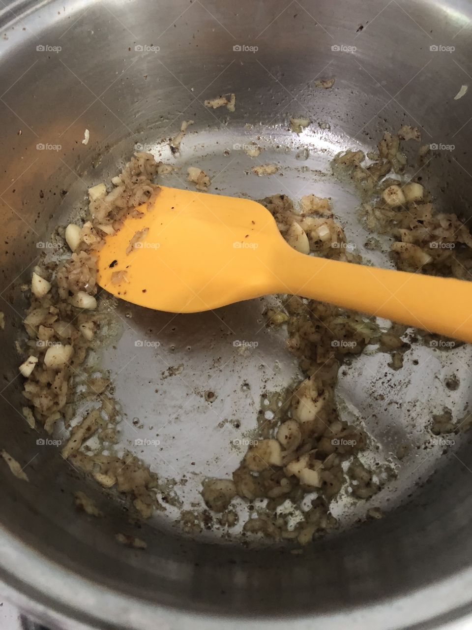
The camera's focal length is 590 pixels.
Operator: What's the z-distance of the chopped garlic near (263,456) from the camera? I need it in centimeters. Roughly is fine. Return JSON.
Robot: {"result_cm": 23}
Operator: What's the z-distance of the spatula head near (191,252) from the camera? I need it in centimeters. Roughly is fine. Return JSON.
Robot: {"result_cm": 25}
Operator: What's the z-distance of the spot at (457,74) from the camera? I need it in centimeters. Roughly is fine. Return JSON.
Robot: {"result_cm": 24}
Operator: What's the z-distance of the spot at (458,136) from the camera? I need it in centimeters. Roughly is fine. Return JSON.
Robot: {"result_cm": 26}
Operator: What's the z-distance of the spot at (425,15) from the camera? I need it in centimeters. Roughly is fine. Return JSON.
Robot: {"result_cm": 24}
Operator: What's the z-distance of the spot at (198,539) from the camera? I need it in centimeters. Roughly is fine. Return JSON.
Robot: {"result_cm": 22}
